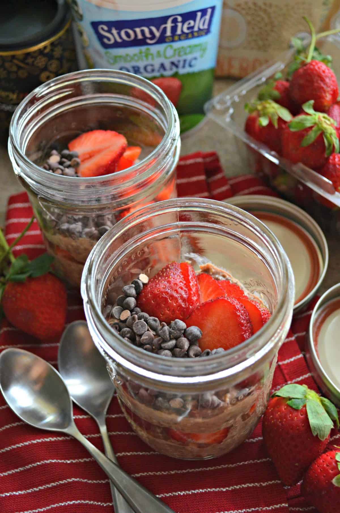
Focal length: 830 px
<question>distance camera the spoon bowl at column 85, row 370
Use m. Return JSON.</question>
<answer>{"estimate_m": 0.356}</answer>
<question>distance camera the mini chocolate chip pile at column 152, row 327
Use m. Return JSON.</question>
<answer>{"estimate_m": 0.312}</answer>
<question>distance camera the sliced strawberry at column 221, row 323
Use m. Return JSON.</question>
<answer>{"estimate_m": 0.308}</answer>
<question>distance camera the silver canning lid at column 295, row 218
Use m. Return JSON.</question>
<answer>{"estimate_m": 0.402}</answer>
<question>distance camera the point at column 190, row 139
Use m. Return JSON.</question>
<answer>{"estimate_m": 0.461}</answer>
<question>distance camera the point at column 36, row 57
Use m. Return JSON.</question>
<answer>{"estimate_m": 0.405}</answer>
